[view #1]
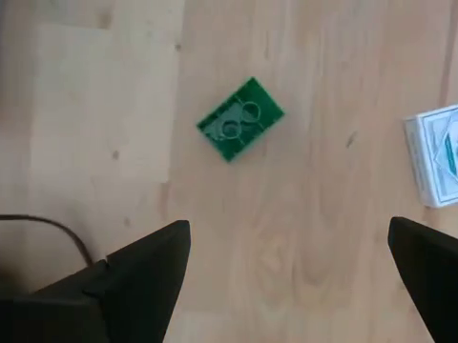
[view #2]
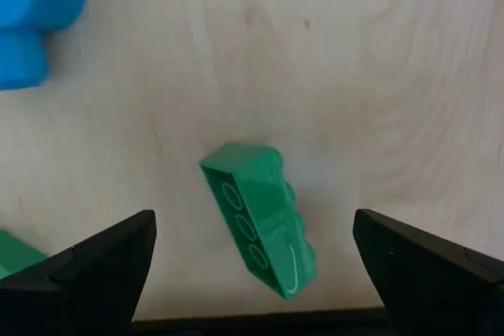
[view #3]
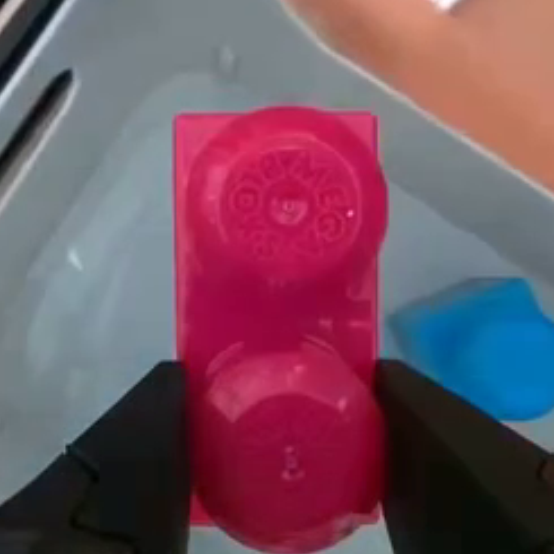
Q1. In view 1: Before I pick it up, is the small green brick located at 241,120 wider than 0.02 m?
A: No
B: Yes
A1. B

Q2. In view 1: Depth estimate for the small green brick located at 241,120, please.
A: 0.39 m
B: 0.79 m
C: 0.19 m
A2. C

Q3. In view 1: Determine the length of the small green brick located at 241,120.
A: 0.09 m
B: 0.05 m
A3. B

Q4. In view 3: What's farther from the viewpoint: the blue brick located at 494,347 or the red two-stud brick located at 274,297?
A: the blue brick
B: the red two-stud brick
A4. A

